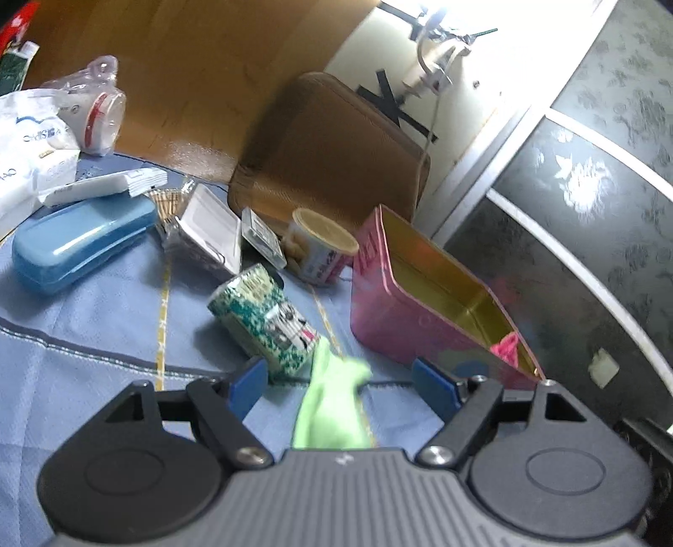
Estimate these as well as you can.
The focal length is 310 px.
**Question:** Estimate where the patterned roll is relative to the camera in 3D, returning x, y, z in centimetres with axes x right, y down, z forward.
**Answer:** (-5.3, 1.7, 20.7)

